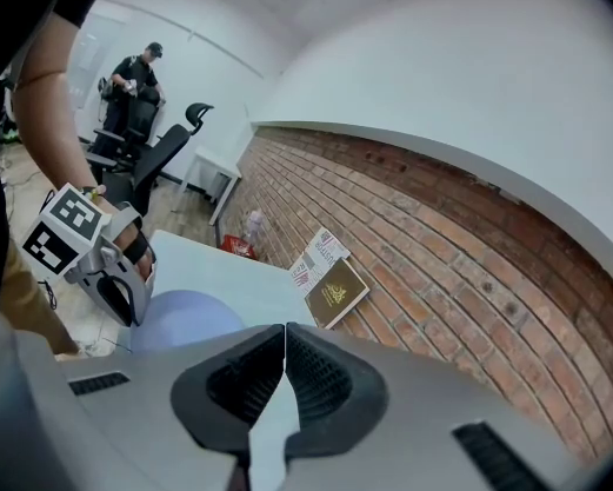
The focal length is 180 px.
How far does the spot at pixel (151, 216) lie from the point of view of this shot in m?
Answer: 1.55 m
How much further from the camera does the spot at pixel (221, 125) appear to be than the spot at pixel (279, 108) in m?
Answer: 0.73 m
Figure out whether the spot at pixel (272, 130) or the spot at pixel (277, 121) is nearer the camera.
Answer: the spot at pixel (277, 121)
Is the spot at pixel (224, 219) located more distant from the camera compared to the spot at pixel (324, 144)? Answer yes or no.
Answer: yes
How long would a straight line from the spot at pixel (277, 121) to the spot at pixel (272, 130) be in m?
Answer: 0.54 m
